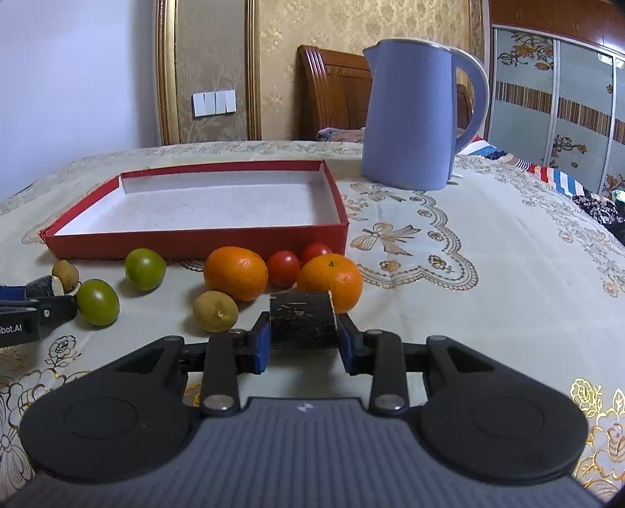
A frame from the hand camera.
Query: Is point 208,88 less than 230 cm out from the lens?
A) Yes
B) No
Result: A
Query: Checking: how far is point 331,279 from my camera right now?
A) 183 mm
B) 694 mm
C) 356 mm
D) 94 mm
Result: A
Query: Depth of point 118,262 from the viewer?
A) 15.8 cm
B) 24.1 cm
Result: B
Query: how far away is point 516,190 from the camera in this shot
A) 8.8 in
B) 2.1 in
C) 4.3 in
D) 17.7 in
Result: D
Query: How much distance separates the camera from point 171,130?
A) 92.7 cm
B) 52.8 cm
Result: A
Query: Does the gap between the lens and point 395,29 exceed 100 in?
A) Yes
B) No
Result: B
